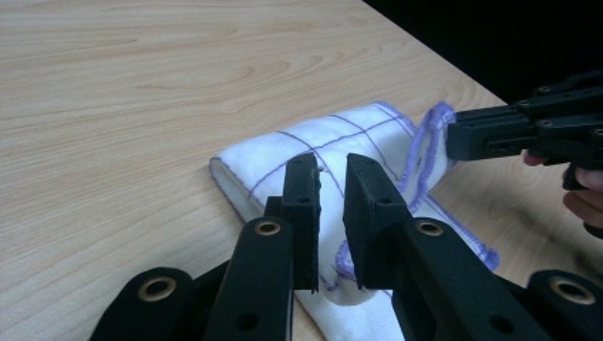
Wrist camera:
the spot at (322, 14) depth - 0.410m.
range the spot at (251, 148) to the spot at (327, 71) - 0.171m.
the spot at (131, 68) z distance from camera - 0.224m.
